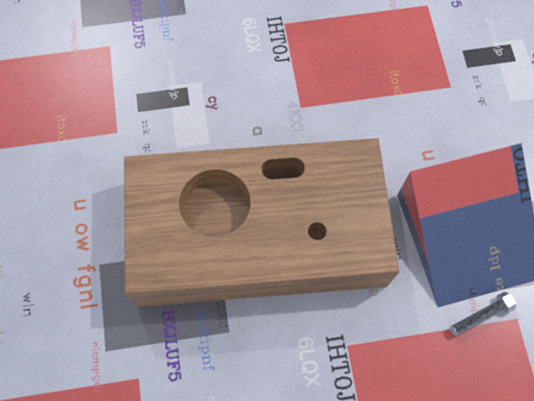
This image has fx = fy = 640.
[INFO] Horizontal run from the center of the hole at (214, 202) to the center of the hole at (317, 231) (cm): 5
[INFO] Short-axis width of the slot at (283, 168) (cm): 1
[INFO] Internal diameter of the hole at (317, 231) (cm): 1
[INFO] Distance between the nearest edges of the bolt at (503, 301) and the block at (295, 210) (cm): 4
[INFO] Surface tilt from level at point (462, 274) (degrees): 28
